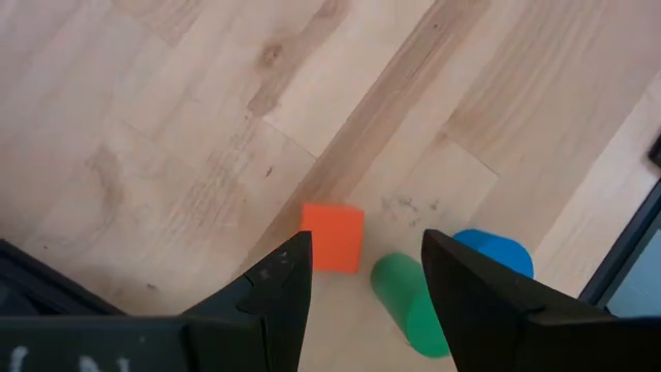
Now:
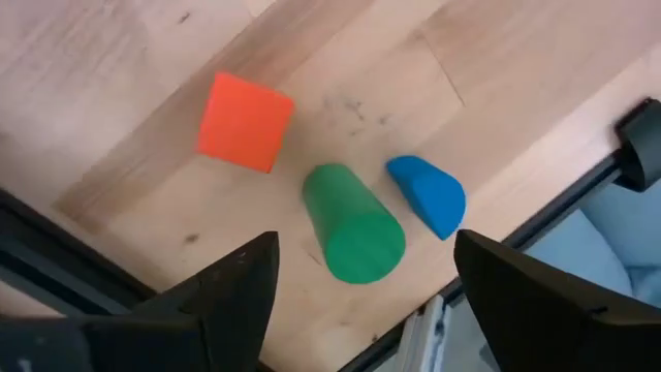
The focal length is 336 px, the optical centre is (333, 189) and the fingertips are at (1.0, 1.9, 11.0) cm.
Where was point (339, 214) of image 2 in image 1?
[410, 297]
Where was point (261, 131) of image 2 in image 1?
[345, 240]
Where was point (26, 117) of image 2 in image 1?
[167, 270]
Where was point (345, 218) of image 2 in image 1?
[414, 300]
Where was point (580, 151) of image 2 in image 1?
[622, 188]
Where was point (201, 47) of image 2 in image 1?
[284, 187]
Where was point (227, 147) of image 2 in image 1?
[322, 258]
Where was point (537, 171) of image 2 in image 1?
[588, 216]
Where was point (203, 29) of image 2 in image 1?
[283, 175]
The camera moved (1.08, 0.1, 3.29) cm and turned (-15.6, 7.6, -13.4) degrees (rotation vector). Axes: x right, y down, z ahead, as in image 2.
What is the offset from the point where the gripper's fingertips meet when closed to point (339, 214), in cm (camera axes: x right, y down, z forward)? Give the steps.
In image 1: (410, 297)
Lens distortion: small
With the camera's turn undone = (410, 297) rotated by (15.6, -7.6, 13.4) degrees = (347, 210)
Shift in x = 347 − 339 = 8 px, too small to triangulate
Depth by eye ≈ 12.4 cm
Right of the camera = (x − centre x) × depth ÷ focal length = (339 − 333) × 12.4 ÷ 336 = 0.2 cm
Down from the camera = (y − centre y) × depth ÷ focal length = (214 − 189) × 12.4 ÷ 336 = 0.9 cm
Offset = (right, down, depth) − fingertips = (0.2, 0.9, 12.4) − (1.0, 1.9, 11.0) = (-0.8, -1.0, 1.4) cm
Would closing now pinch that exact spot? no
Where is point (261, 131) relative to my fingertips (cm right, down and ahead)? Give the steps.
In image 1: (345, 240)
Lens distortion: small
With the camera's turn undone = (345, 240) rotated by (15.6, -7.6, 13.4) degrees = (299, 145)
Shift in x = 299 − 261 = 38 px
Pixels from centre = 299 − 333 = -34 px
Depth = (focal length × move right − pixels from centre × move ahead) ÷ shift = (336 × 1.08 − (-34) × 3.29) ÷ 38 = (362.88 − (-111.86)) ÷ 38 = 474.74 ÷ 38 = 12.5 cm
Right of the camera = (x − centre x) × depth ÷ focal length = (261 − 333) × 12.5 ÷ 336 = -2.7 cm
Down from the camera = (y − centre y) × depth ÷ focal length = (131 − 189) × 12.5 ÷ 336 = -2.2 cm
Offset = (right, down, depth) − fingertips = (-2.7, -2.2, 12.5) − (1.0, 1.9, 11.0) = (-3.7, -4.1, 1.5) cm
Would closing now pinch that exact spot? no
